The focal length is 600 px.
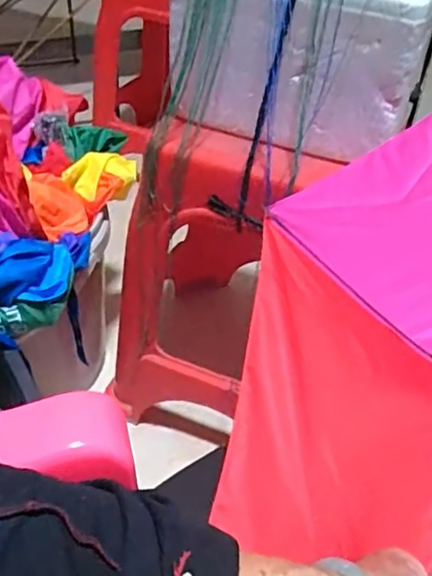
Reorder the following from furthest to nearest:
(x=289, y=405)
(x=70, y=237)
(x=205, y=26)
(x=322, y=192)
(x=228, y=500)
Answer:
1. (x=70, y=237)
2. (x=205, y=26)
3. (x=322, y=192)
4. (x=289, y=405)
5. (x=228, y=500)

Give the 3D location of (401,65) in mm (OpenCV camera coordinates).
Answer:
(188, -224, 626)

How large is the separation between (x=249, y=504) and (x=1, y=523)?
173mm

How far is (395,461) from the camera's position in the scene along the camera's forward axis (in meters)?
0.47

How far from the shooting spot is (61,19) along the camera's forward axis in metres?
1.82

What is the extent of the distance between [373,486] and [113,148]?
0.68 meters

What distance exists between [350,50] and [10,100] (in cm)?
47.3

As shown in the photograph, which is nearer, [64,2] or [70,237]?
[70,237]

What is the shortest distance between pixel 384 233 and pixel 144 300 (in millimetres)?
398

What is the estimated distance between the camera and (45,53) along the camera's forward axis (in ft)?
6.30

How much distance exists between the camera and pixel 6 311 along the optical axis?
27.44 inches

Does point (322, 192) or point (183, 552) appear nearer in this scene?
point (183, 552)

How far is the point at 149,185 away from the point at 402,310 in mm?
364

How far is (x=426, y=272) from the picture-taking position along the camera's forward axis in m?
0.56

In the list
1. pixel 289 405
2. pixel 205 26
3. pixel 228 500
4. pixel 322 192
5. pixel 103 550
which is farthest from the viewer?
pixel 205 26

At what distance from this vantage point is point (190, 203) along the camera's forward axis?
2.457 feet

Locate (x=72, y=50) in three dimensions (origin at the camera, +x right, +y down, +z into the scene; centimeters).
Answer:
(-45.1, -74.1, 192.9)

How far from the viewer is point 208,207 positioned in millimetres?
743

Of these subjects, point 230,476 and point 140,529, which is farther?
point 230,476

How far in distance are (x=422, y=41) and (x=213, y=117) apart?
0.792 feet

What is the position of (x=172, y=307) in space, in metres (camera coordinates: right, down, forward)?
(-0.086, 0.039, 1.173)

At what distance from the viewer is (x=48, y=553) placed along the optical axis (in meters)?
0.30

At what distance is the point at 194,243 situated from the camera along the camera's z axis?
110.2 cm
